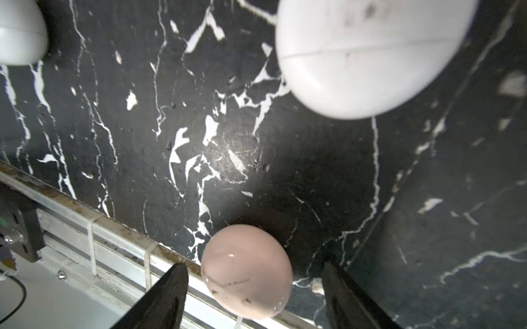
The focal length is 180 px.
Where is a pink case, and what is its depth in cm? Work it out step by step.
Position in the image: (246, 270)
Opposite edges: (205, 246), (289, 296)
Apparent size = √((289 - 205)² + (296 - 246)²) = 98 px
Real size ≈ 4.7 cm
Distance = focal length × real size / apparent size = 180 × 4.7 / 98 = 8.6 cm
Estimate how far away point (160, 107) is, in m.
0.098
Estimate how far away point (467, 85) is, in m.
0.061
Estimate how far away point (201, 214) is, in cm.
11.1
